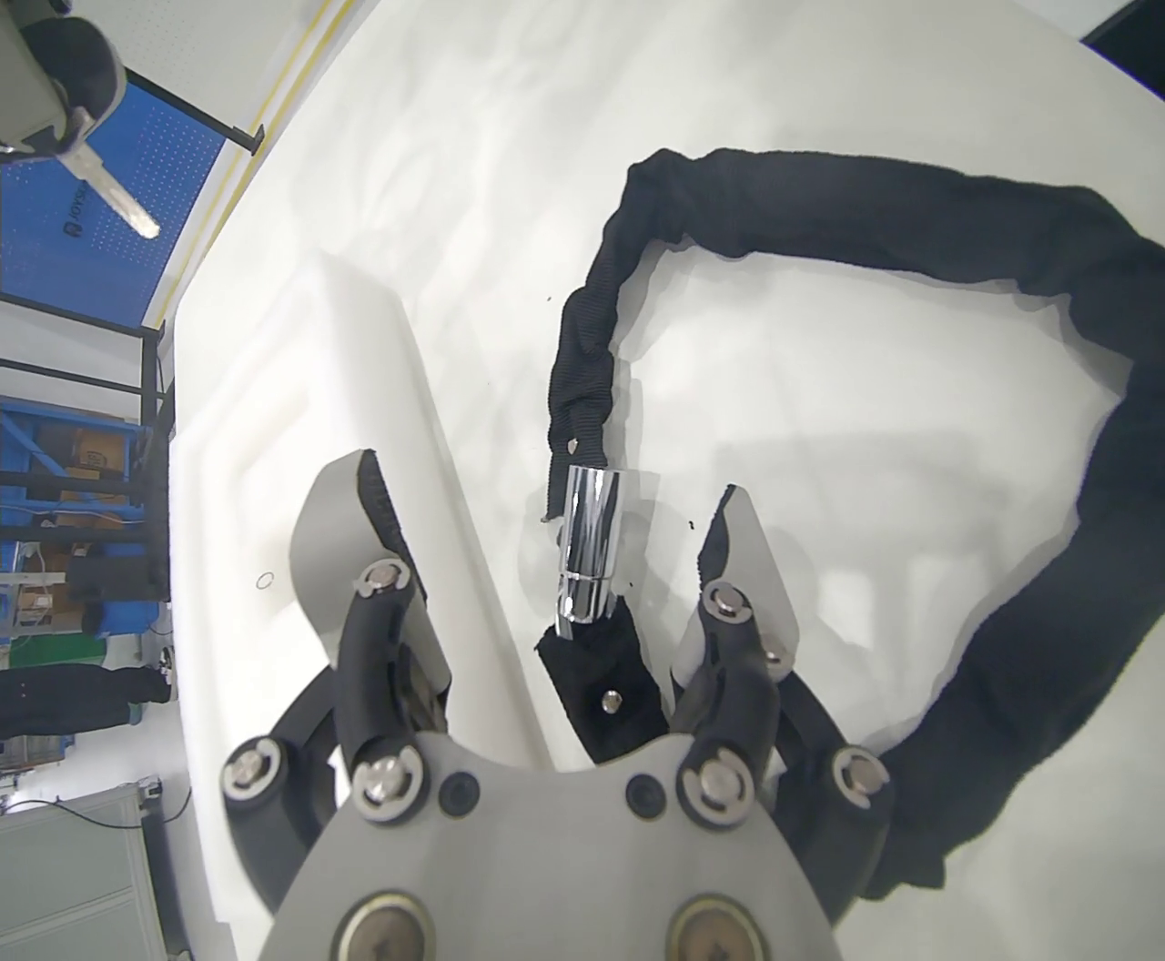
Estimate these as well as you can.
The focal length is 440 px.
Compared to 3 centimetres, is the chrome lock cylinder wider? Format: JSON
Answer:
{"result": false}
how long the chrome lock cylinder in real life
Report lengths in centimetres. No need to be exact. Format: JSON
Answer:
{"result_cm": 5}
Depth of the chrome lock cylinder from the viewer? Report lengths in centimetres. No need to be exact. Format: JSON
Answer:
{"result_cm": 14}
